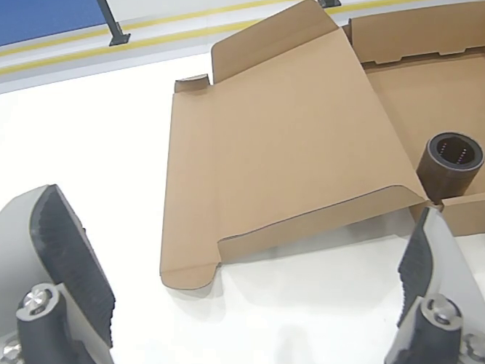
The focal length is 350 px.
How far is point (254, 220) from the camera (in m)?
0.361
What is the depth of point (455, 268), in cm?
9.6
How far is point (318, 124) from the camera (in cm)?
40.1
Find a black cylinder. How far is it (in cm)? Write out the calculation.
Pixel: (451, 160)
Edges: (424, 152), (470, 181)
Span in pixels = √((470 - 424)² + (181 - 152)²) = 54 px
Actual span ≈ 4.9 cm
Distance = focal length · actual span / span in pixels = 350 · 4.9 / 54 = 31.8 cm
